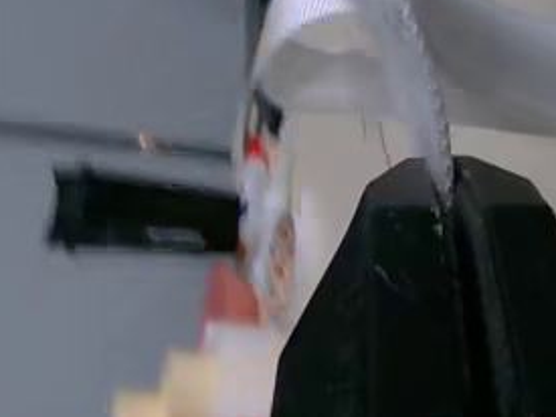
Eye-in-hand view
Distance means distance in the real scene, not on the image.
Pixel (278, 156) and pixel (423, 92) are 60.3 cm apart.
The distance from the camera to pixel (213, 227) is 71.6 cm.
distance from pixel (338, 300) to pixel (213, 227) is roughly 65.0 cm
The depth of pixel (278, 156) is 68.3 cm.
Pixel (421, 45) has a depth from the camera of 7.9 cm.
